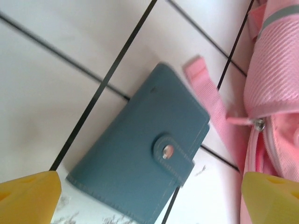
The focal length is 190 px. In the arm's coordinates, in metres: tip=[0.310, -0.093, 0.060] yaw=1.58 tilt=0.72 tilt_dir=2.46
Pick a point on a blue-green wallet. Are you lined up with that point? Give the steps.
Blue-green wallet: pixel (140, 173)
Where the gripper would land, going straight down: (125, 166)
Offset right in the image: about 0.011 m
Offset up in the image: about -0.006 m
Image right, in the arm's axes = (cos(yaw), sin(yaw)) = (cos(1.58), sin(1.58)) = (-0.009, 1.000)
Image up, in the arm's axes = (-sin(yaw), cos(yaw)) = (-1.000, -0.009)
Move = offset right * image right + offset up * image up = 0.011 * (-0.009, 1.000) + (-0.006) * (-1.000, -0.009) = (0.006, 0.011) m
Target = tip + move = (0.310, -0.093) + (0.006, 0.011) = (0.316, -0.082) m
Length of the move = sqrt(0.006^2 + 0.011^2) = 0.013 m
Lined up (within 0.02 m)? 0.013 < 0.02, so yes
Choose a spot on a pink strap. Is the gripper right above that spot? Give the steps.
Pink strap: pixel (205, 88)
Where the gripper would land, going straight down: (125, 166)
Offset right in the image: about 0.087 m
Offset up in the image: about 0.064 m
Image right, in the arm's axes = (cos(yaw), sin(yaw)) = (cos(1.58), sin(1.58)) = (-0.009, 1.000)
Image up, in the arm's axes = (-sin(yaw), cos(yaw)) = (-1.000, -0.009)
Move = offset right * image right + offset up * image up = 0.087 * (-0.009, 1.000) + 0.064 * (-1.000, -0.009) = (-0.065, 0.086) m
Target = tip + move = (0.310, -0.093) + (-0.065, 0.086) = (0.245, -0.007) m
Length of the move = sqrt((-0.065)^2 + 0.086^2) = 0.108 m
Lined up (within 0.02 m)? 0.108 >= 0.02, so no
